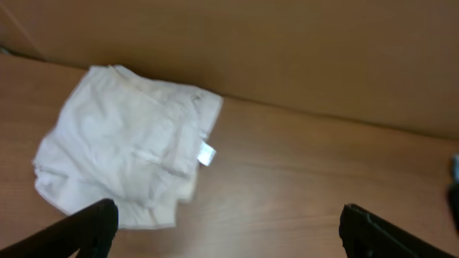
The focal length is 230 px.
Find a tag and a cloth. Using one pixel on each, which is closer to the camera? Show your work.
Tag: at (208, 151), depth ≈ 48.0 cm
Cloth: at (118, 150), depth ≈ 40.0 cm
Depths: 40.0 < 48.0
Answer: cloth
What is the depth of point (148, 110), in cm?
42.8
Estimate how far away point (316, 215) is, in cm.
53.8
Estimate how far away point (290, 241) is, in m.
0.501
